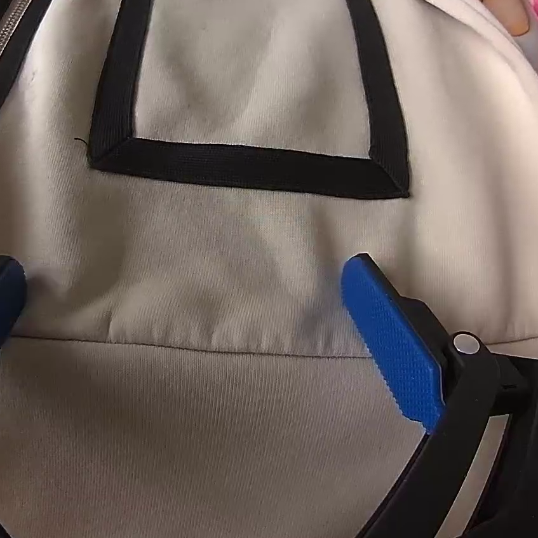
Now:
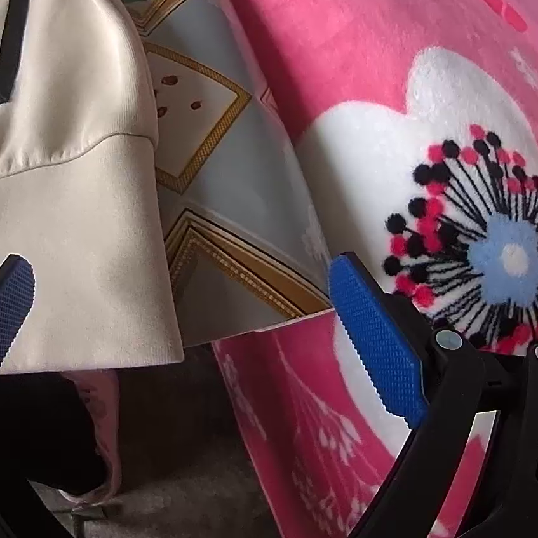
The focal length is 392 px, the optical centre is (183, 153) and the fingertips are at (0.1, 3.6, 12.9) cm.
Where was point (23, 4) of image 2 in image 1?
[370, 13]
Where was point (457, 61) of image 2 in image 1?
out of view
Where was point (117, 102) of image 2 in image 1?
out of view
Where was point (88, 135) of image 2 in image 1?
out of view
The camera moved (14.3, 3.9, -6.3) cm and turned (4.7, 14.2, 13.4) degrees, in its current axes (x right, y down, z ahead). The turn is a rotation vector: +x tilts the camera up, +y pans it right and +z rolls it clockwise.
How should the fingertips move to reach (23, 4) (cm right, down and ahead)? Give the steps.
Match in image 1: (370, 13)
Lens distortion: too large to triangulate
Depth by eye ≈ 24.5 cm
Right of the camera ≈ -11.3 cm
Down from the camera ≈ -10.6 cm
Offset = (right, down, depth) − fingertips = (-11.3, -10.6, 24.5) − (0.1, 3.6, 12.9) = (-11.4, -14.2, 11.6) cm
Between the fingers? no
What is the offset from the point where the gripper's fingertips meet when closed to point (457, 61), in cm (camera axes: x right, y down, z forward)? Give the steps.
Match in image 1: out of view, so can't triangulate
Depth by eye ≈ 19.3 cm
Right of the camera ≈ 16.9 cm
Down from the camera ≈ -5.7 cm
Offset = (right, down, depth) − fingertips = (16.9, -5.7, 19.3) − (0.1, 3.6, 12.9) = (16.8, -9.3, 6.4) cm
Between the fingers? no
